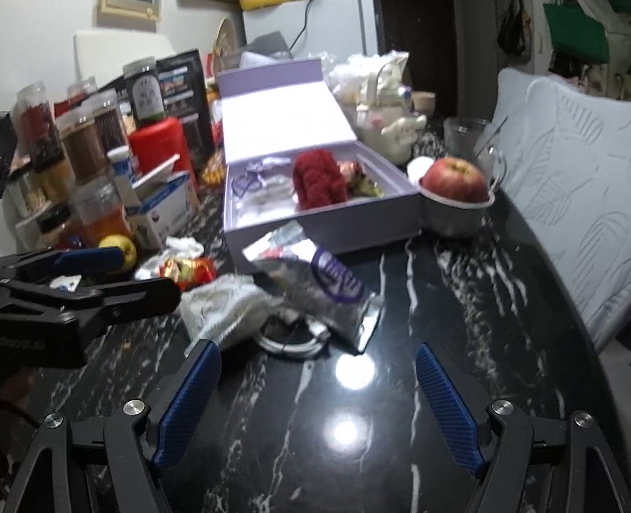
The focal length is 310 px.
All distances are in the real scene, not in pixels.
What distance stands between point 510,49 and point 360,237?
2.290 metres

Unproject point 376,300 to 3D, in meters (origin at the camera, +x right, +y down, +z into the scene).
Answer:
(0.056, 0.041, 0.280)

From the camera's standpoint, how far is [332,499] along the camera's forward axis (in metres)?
0.148

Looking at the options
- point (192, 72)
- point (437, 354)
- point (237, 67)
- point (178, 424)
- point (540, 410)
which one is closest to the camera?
point (178, 424)

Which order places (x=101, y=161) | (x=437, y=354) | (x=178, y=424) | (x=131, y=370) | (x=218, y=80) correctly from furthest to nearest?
(x=218, y=80) > (x=101, y=161) > (x=131, y=370) > (x=437, y=354) > (x=178, y=424)

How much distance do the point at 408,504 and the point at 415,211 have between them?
294 millimetres

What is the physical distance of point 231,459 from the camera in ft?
0.570

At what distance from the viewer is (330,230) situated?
1.080 ft

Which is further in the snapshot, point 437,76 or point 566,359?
point 437,76

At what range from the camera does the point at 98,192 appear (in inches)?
13.47

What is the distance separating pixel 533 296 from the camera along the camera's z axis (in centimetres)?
25.5

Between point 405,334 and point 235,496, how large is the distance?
18.4 centimetres

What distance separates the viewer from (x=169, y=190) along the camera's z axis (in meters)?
0.405

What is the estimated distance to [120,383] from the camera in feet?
0.742

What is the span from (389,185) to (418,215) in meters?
0.083

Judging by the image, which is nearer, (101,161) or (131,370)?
(131,370)

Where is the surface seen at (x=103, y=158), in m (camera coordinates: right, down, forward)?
(-0.298, -0.138, 0.346)

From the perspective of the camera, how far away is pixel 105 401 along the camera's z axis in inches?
8.25

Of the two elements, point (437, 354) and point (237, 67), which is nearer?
point (437, 354)

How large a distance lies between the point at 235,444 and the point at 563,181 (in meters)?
0.584

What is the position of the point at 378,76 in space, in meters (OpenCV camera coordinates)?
(0.100, -0.289, 0.430)

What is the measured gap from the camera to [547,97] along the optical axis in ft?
1.354

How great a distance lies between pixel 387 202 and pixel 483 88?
11.229ft
